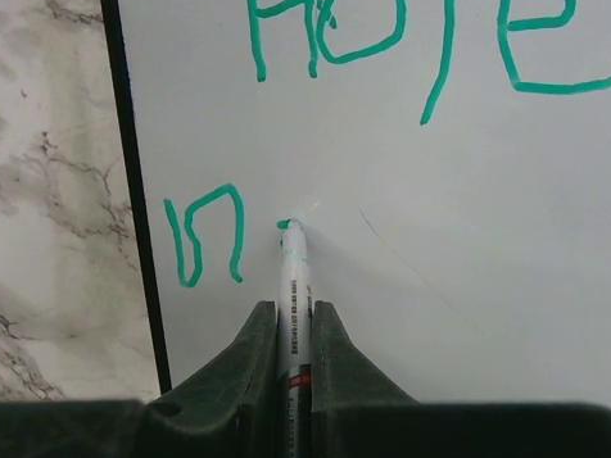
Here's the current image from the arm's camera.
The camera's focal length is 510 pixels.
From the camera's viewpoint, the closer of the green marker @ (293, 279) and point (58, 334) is the green marker @ (293, 279).
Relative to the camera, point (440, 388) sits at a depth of 20.8 cm.
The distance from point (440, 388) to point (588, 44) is 13.9 cm.
